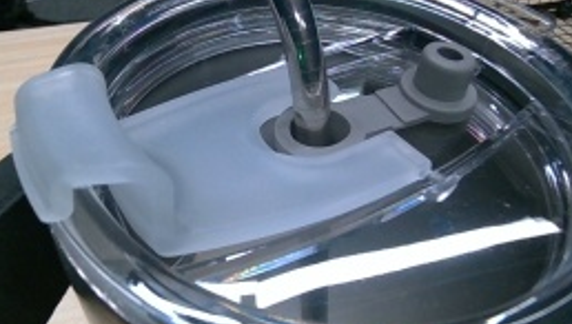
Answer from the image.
lens-to-spot at pixel (9,123) distance (metres): 0.302
farther of the spot at pixel (45,41) and the spot at pixel (32,7): spot at pixel (32,7)
spatial distance the spot at pixel (9,123) to the spot at pixel (32,7) (metres): 1.720
